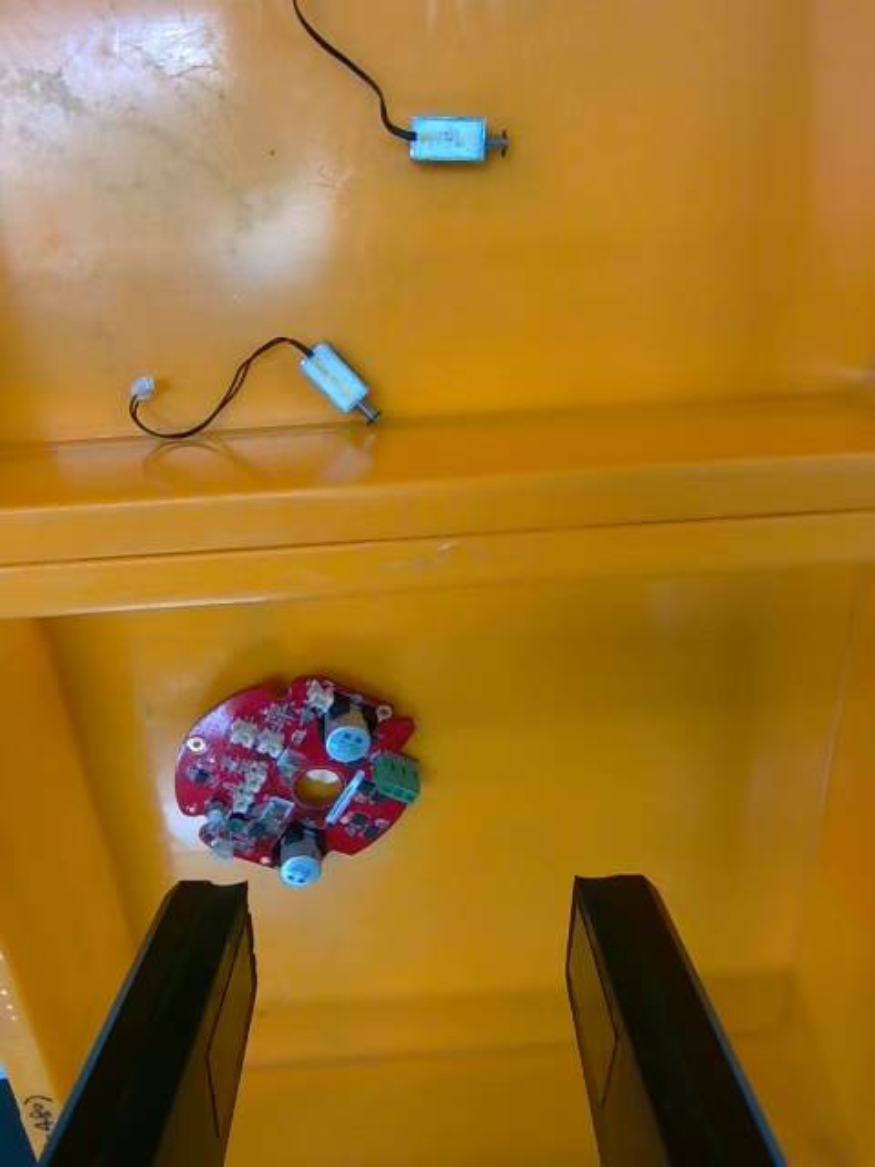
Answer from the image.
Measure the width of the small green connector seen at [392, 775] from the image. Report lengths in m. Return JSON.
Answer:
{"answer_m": 0.017}
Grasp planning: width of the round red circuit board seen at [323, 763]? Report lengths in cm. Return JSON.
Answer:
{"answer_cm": 8.5}
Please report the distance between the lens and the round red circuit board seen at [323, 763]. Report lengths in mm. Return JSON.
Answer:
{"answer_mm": 270}
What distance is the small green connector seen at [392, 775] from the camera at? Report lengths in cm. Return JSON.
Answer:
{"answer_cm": 27.0}
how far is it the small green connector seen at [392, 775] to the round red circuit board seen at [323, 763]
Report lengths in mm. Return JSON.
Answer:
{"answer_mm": 27}
